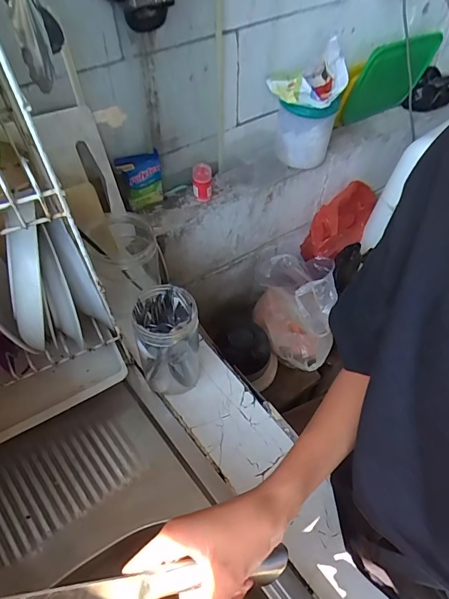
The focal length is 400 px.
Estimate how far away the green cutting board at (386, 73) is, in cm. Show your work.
Edge pixels: (342, 125), (441, 33)
True size ≈ 36.4 cm
Apparent size = √((441 - 342)² + (125 - 33)²) = 135 px
Distance = focal length · true size / apparent size = 400 · 36.4 / 135 = 107.9 cm
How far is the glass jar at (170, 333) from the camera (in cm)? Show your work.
Edge pixels: (161, 285), (174, 395)
True size ≈ 16.7 cm
Apparent size = √((174 - 161)² + (395 - 285)²) = 111 px
Distance = focal length · true size / apparent size = 400 · 16.7 / 111 = 60.2 cm
